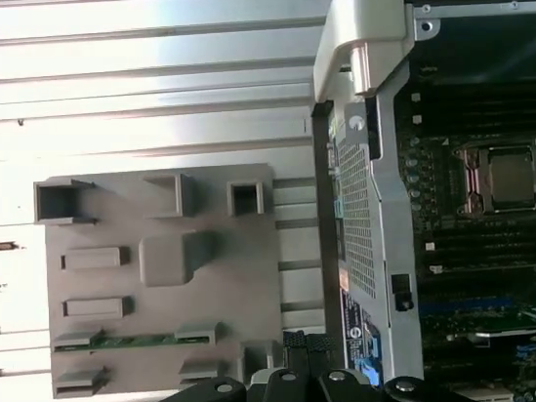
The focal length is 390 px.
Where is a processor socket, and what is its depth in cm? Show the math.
Position in the image: (510, 177)
Opposite edges: (505, 142), (510, 212)
Span in pixels = √((510 - 505)² + (212 - 142)²) = 70 px
True span ≈ 6.5 cm
Depth = focal length × true span / span in pixels = 390 × 6.5 / 70 = 36.2 cm
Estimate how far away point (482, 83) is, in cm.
36.2
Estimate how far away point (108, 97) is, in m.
0.38
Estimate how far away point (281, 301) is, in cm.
37.1
